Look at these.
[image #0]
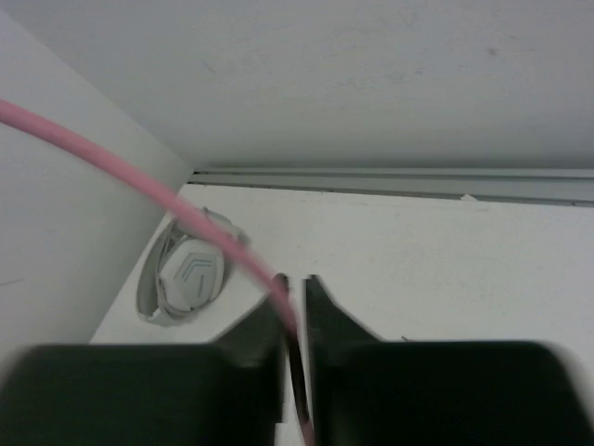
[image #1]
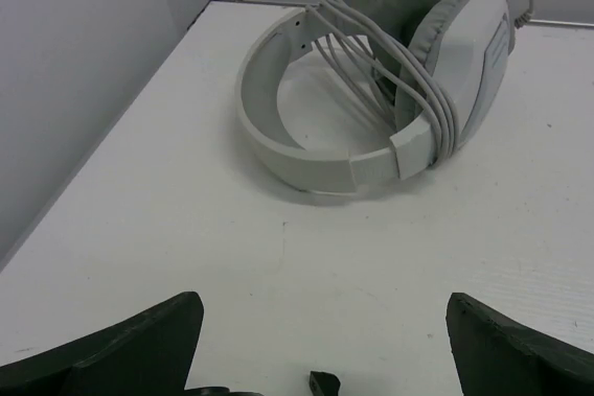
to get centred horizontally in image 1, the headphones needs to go left.
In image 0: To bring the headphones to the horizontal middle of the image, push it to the right.
